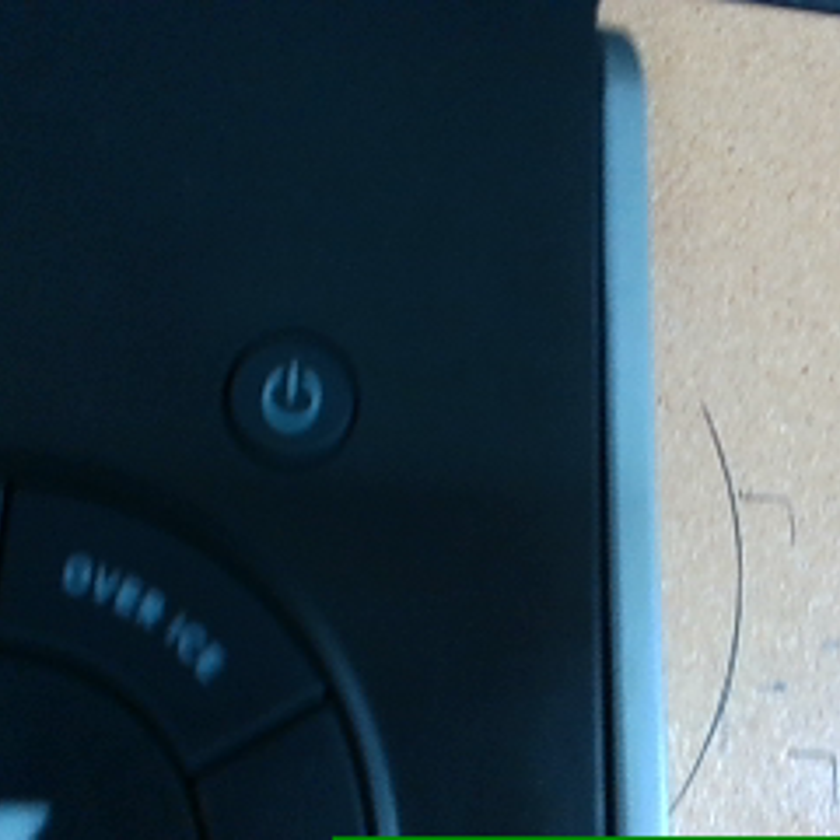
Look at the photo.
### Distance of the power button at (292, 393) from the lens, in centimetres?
10.0 centimetres or so.

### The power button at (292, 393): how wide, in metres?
Around 0.012 metres, I'd say.

